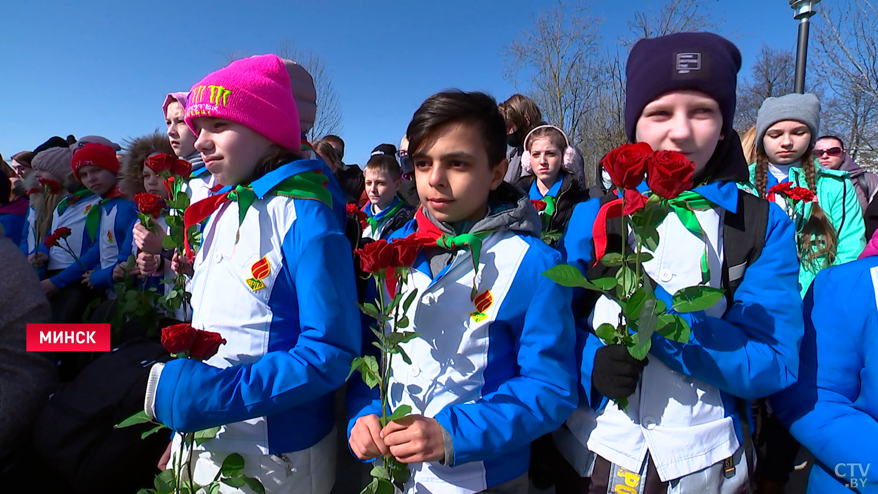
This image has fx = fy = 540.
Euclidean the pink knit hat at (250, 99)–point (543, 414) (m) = 0.82
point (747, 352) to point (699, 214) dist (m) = 0.24
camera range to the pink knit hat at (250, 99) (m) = 1.08
